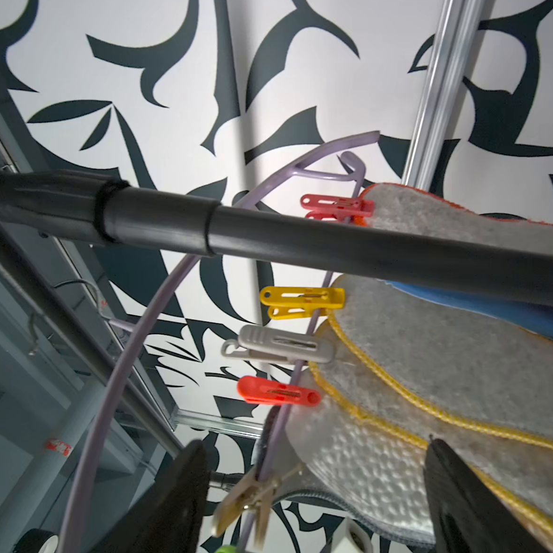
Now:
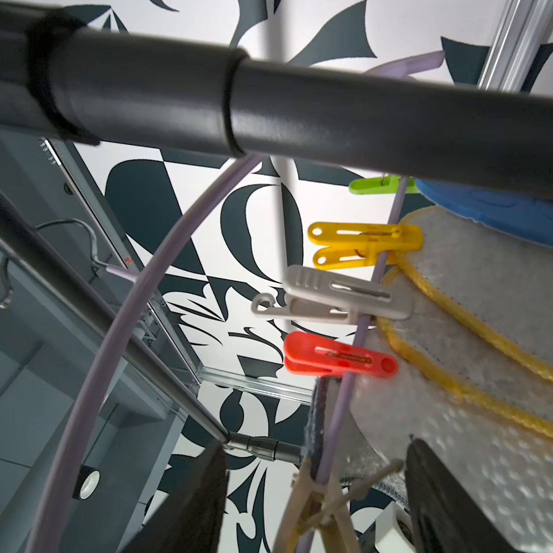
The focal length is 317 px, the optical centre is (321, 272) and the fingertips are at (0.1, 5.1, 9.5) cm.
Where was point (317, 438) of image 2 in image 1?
[261, 450]
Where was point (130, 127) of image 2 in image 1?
[149, 242]
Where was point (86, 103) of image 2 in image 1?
[125, 230]
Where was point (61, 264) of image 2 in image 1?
[73, 317]
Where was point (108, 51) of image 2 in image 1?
[138, 201]
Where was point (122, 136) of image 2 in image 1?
[143, 245]
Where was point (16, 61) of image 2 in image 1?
[87, 209]
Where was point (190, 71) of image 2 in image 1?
[185, 213]
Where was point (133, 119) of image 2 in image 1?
[152, 239]
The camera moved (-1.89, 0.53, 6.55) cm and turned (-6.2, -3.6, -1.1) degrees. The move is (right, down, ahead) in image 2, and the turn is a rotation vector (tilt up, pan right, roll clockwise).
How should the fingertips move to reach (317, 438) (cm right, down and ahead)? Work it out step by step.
Match in image 1: (261, 450)
Lens distortion: small, but non-square pixels can throw off triangulation
Depth by eye ≈ 11.1 cm
Right of the camera ≈ -0.1 cm
Down from the camera ≈ 5.4 cm
From the fingertips = (right, down, depth) - fingertips = (-0.1, 5.4, 11.1) - (0.1, 5.1, 9.5) = (-0.2, 0.3, 1.6) cm
Would the fingertips close on that exact spot? maybe
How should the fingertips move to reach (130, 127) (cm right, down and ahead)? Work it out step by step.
Match in image 1: (149, 242)
Lens distortion: small
Without the rotation = (149, 242) rotated by (6.2, 3.6, 1.1) degrees = (172, 205)
Disparity in y = 205 - 127 = 78 px
Pixels from centre = 205 - 272 = -67 px
Depth = (focal length · move down - pixels from centre · move ahead) / disparity = (317 · 0.53 - (-67) · 6.55) / 78 = (168.01 - (-438.85)) / 78 = 606.86 / 78 = 7.8 cm
Right of the camera ≈ -4.7 cm
Down from the camera ≈ -3.3 cm
From the fingertips = (right, down, depth) - fingertips = (-4.7, -3.3, 7.8) - (0.1, 5.1, 9.5) = (-4.8, -8.4, -1.7) cm
Would the fingertips close on that exact spot? no
